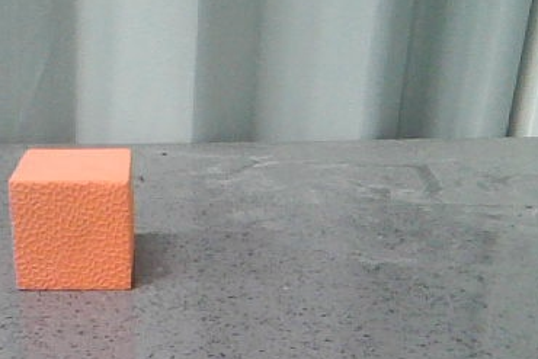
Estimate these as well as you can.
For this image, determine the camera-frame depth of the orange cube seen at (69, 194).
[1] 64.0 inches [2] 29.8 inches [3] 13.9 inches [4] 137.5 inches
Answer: 3
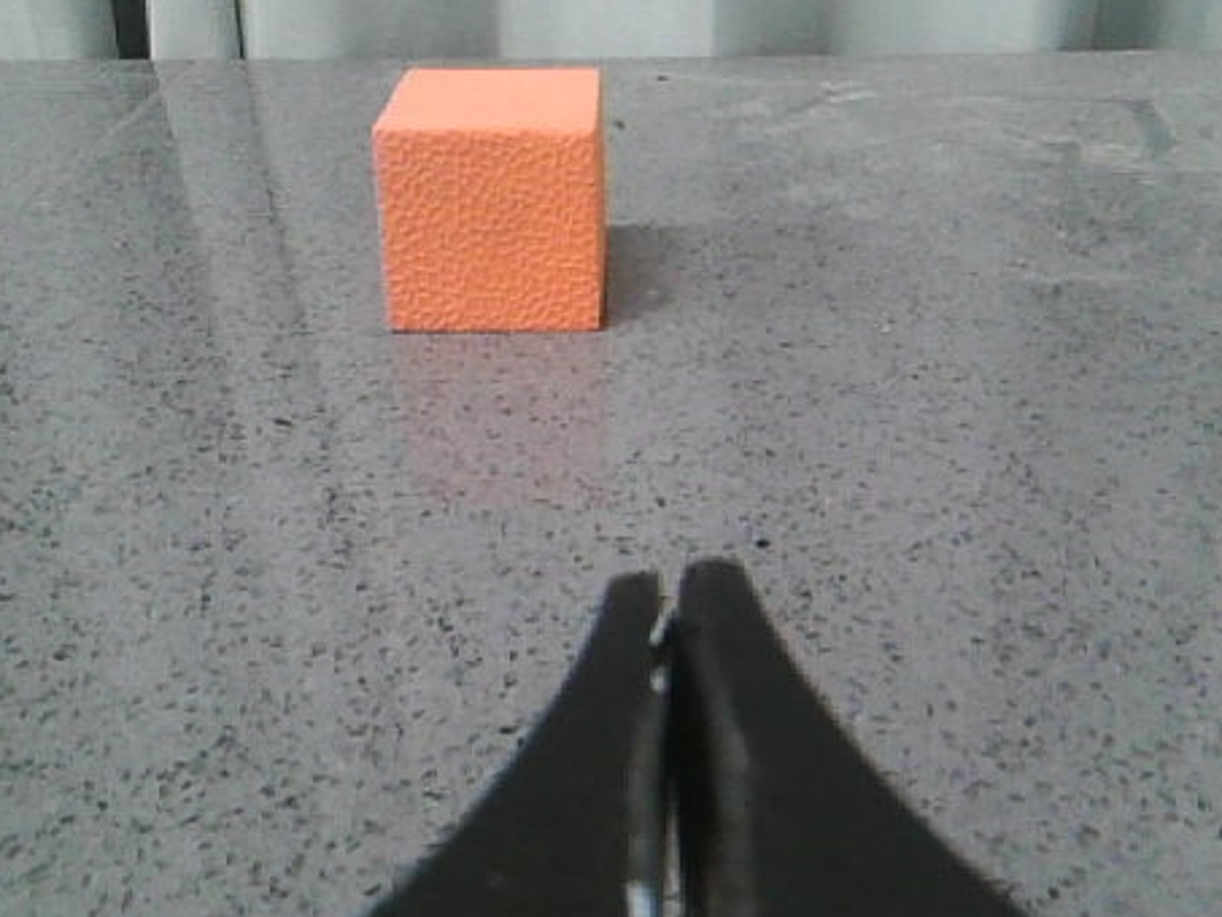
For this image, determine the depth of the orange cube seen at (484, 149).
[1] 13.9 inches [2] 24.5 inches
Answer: 1
